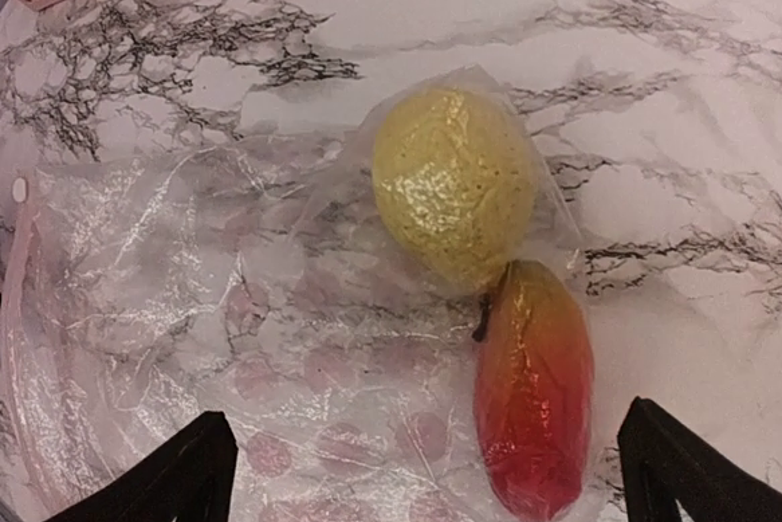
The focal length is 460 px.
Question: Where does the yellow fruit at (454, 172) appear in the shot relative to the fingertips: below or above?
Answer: above

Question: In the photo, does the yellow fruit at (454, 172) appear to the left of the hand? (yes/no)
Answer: no

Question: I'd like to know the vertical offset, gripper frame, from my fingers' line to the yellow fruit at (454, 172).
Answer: up by 2.3 cm

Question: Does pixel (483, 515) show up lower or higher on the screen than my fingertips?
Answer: lower

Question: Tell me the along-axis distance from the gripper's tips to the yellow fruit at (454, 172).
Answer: approximately 9.6 cm

